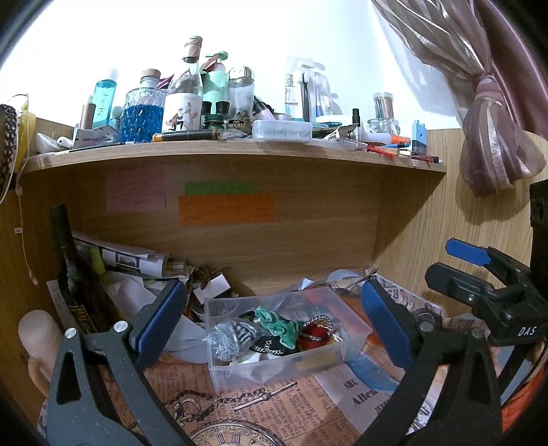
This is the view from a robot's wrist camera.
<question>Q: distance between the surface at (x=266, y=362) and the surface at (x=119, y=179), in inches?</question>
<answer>about 17.2 in</answer>
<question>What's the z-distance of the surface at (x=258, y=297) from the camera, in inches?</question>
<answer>about 15.1 in</answer>
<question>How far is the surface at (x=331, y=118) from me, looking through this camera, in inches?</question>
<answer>about 11.9 in</answer>
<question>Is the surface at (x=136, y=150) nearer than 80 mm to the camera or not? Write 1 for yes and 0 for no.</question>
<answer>0</answer>
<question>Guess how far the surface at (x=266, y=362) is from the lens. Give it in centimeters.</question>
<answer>about 23.1 cm</answer>
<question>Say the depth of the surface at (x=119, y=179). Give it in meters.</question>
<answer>about 0.355 m</answer>
